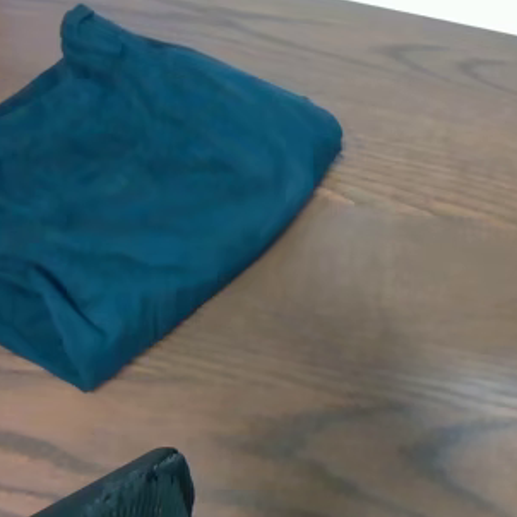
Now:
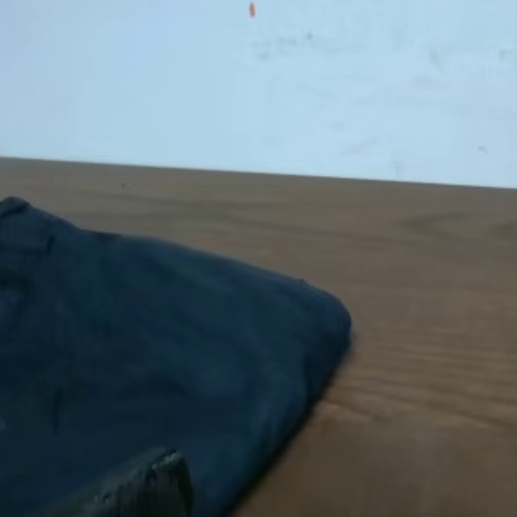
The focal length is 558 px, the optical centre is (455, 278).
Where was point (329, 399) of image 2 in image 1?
[325, 186]
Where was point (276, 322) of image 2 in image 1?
[292, 130]
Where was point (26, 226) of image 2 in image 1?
[100, 33]
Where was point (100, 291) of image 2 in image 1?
[164, 93]
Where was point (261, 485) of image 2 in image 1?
[285, 234]
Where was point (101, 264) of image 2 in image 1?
[162, 71]
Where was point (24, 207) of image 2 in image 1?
[92, 15]
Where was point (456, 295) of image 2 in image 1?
[419, 120]
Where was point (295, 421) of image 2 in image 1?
[306, 198]
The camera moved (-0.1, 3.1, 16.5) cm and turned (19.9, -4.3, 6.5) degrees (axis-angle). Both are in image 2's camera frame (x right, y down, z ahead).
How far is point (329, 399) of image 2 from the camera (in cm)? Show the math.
Match in image 1: (325, 186)
Lens distortion: small
Without the rotation = (325, 186) rotated by (-19.9, 4.3, -6.5) degrees = (370, 394)
Parallax in x = 370 - 329 = 41 px
Pixels from centre = 370 - 455 = -85 px
Depth = (focal length * move right - pixels from centre * move ahead) / parallax = (558 * (-0.1) - (-85) * 16.5) / 41 = (-55.8 - (-1402.5)) / 41 = 1346.7 / 41 = 32.8 cm
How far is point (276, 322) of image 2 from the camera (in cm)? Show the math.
Match in image 1: (292, 130)
Lens distortion: small
Without the rotation = (292, 130) rotated by (-19.9, 4.3, -6.5) degrees = (336, 344)
Parallax in x = 336 - 276 = 60 px
Pixels from centre = 336 - 455 = -119 px
Depth = (focal length * move right - pixels from centre * move ahead) / parallax = (558 * (-0.1) - (-119) * 16.5) / 60 = (-55.8 - (-1963.5)) / 60 = 1907.7 / 60 = 31.8 cm
